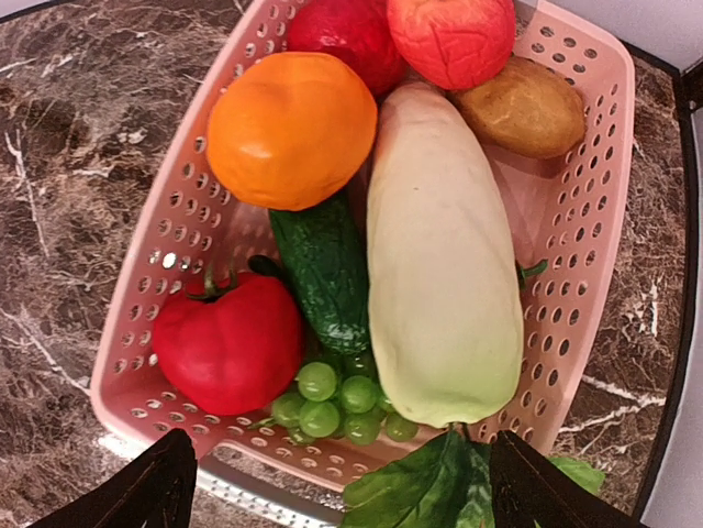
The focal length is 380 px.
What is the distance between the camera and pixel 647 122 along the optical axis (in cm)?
22.8

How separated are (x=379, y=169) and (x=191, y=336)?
0.373ft

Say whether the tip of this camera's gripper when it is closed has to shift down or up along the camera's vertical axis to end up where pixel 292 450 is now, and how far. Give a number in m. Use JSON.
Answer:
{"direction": "down", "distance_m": 0.047}

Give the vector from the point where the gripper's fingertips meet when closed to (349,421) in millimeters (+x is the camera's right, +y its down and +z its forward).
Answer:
(4, 25, 80)

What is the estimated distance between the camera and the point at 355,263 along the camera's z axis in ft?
0.584

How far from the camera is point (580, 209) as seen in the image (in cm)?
17.6

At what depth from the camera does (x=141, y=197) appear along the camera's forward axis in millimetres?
245

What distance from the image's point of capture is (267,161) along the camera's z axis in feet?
0.474

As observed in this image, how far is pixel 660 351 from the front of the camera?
0.211 meters

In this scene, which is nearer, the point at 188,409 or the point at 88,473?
the point at 188,409

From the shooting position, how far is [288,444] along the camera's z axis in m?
0.186

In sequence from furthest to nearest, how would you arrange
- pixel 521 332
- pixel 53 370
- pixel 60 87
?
pixel 60 87, pixel 53 370, pixel 521 332

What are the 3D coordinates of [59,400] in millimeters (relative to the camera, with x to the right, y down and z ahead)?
(-232, 112, 236)

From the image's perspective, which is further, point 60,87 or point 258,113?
point 60,87

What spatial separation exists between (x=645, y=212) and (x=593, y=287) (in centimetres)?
15.2

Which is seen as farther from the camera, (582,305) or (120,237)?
(120,237)

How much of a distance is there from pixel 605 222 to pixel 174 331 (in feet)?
0.687

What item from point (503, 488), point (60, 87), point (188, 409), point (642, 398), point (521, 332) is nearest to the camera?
point (503, 488)

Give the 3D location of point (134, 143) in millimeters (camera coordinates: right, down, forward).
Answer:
(-159, -93, 250)

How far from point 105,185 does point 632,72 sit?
0.363 meters

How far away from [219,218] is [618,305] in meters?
0.277

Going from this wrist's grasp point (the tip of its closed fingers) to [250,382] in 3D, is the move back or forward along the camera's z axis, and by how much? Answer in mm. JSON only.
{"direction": "forward", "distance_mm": 65}

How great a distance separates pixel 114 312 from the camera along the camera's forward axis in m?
0.152

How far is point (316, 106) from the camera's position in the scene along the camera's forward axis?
0.469 ft

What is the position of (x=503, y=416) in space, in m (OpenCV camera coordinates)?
(0.088, 0.082, 0.181)

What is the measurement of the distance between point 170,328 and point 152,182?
136 mm

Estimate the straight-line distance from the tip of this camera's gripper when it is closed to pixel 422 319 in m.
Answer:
0.060
